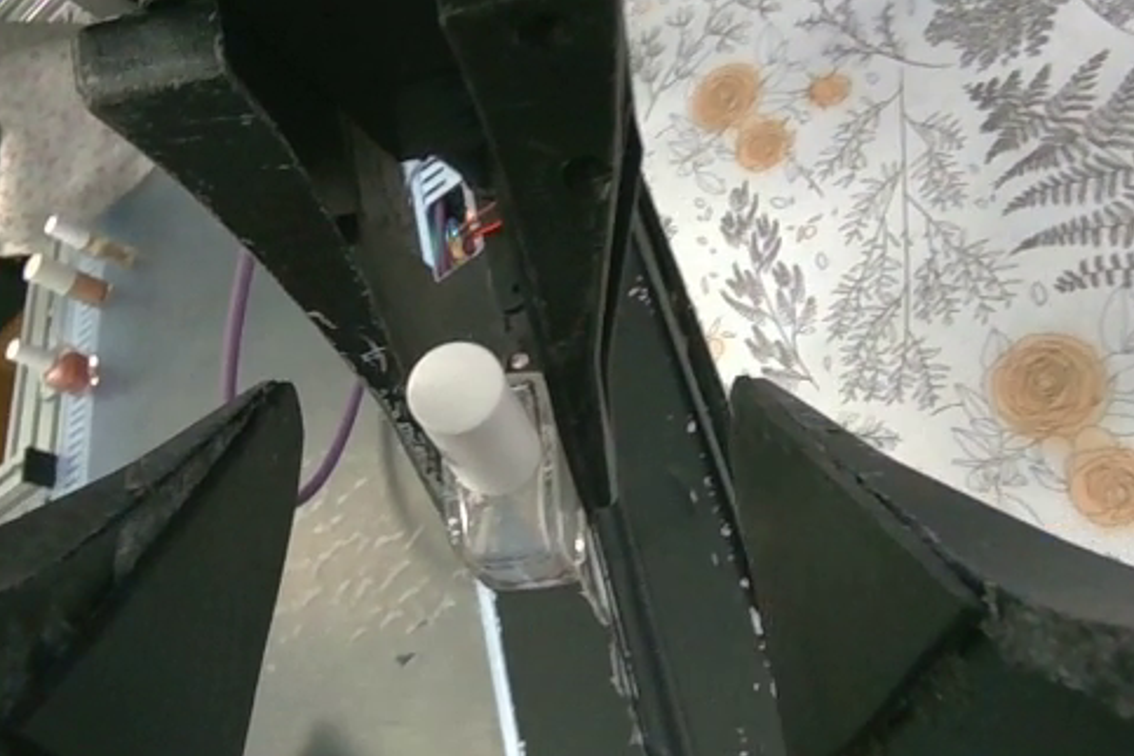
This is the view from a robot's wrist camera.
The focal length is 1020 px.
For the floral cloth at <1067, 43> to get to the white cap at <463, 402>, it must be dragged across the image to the left.
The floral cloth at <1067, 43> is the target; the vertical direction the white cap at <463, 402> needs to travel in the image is up.
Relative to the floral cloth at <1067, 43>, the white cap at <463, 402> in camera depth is closer.
